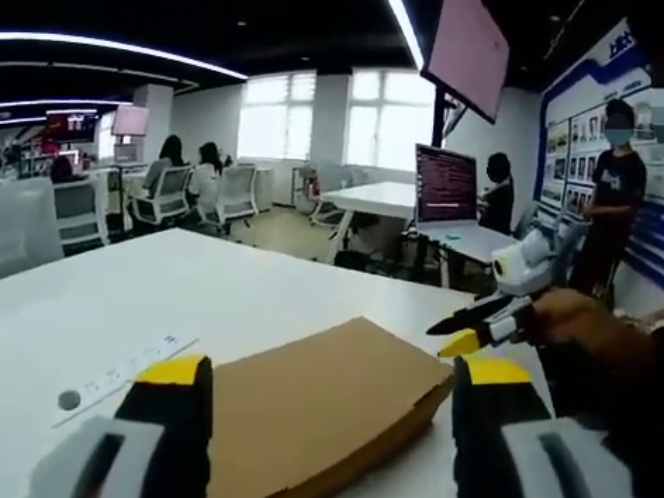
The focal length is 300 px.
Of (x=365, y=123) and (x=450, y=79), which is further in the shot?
(x=365, y=123)

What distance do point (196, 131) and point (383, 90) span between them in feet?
13.82

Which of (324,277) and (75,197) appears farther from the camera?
(75,197)

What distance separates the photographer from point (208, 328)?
48.4cm

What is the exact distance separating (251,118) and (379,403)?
624.0 cm

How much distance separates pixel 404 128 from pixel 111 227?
4.67 meters

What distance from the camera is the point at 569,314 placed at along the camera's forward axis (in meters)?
0.31

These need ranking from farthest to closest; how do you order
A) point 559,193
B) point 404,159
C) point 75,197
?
point 404,159 > point 559,193 > point 75,197

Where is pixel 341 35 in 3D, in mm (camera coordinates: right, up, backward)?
(153, 3151, -3579)

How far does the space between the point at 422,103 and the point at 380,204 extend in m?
3.45

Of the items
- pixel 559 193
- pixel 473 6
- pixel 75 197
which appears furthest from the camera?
pixel 559 193

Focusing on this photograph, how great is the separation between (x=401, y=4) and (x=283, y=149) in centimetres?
382.7

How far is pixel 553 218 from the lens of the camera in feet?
9.75

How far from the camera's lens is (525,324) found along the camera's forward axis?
0.31m

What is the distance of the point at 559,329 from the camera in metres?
0.32

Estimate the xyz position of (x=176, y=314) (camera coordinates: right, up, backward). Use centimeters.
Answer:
(-29.7, -12.9, -50.5)

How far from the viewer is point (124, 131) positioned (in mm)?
2499

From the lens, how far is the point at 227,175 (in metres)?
3.04

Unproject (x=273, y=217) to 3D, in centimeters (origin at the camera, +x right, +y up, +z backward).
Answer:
(-94.8, 51.1, -474.4)

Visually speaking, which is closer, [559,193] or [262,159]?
[559,193]

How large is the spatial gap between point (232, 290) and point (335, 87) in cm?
523.4

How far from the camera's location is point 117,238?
2.66m

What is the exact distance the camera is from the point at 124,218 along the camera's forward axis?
9.957ft
